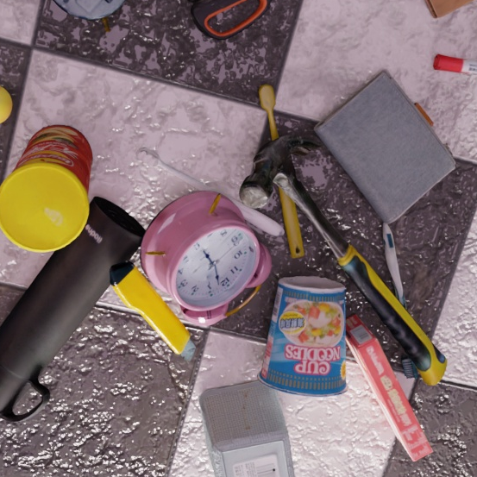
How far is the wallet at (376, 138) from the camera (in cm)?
82.5
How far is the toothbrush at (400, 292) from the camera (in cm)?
87.8
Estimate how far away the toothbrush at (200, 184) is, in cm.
83.0
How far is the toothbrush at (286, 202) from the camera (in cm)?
83.3
